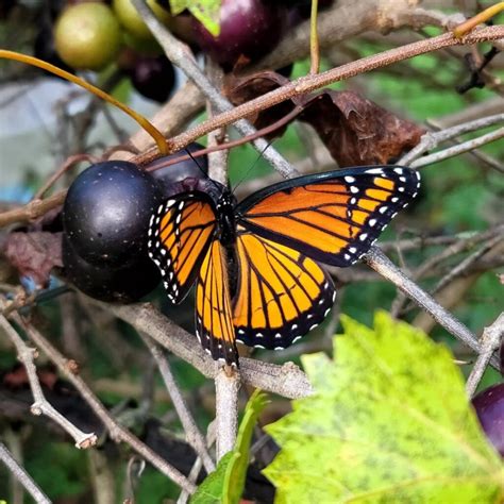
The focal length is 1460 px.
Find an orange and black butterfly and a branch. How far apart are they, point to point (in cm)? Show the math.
Orange and black butterfly: at (269, 249), depth ≈ 35.2 cm
Branch: at (204, 362), depth ≈ 33.1 cm
Gap in the image plane ≈ 3.0 cm
Depth gap = 35.2 − 33.1 = 2.1 cm
Straight-line distance = √(gap in the image plane² + depth gap²) = √(3.0² + 2.1²) = 3.7 cm
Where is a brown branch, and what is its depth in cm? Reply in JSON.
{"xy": [180, 404], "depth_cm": 34.6}
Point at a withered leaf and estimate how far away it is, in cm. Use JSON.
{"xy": [335, 120], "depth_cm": 37.6}
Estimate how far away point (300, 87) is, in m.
0.31
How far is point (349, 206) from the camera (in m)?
0.34
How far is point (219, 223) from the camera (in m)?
0.35
